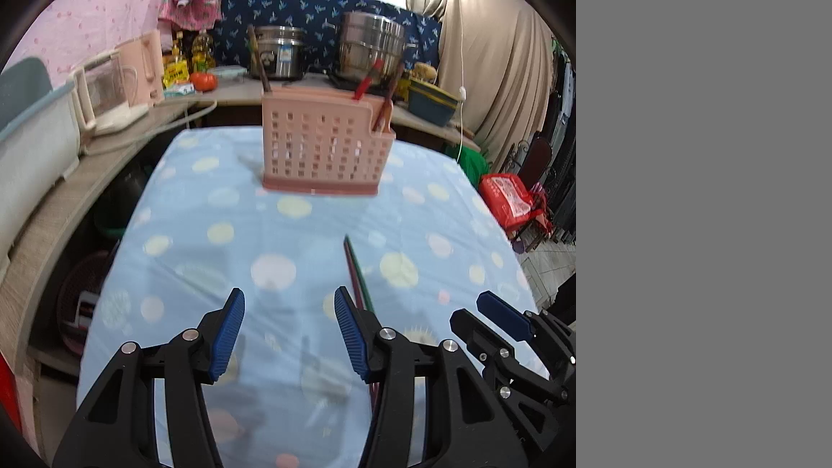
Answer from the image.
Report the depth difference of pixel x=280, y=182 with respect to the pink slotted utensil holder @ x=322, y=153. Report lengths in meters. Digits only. 0.042
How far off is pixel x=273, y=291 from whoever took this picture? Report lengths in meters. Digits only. 0.223
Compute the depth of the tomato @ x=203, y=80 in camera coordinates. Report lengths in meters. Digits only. 0.613
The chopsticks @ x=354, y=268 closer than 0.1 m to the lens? no
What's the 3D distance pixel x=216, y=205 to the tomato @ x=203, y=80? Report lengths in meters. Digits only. 0.627
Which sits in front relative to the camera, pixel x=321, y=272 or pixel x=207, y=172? pixel x=321, y=272
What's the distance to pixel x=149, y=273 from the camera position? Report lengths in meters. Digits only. 0.224
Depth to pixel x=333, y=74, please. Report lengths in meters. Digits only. 0.779
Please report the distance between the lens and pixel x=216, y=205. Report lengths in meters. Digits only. 0.306
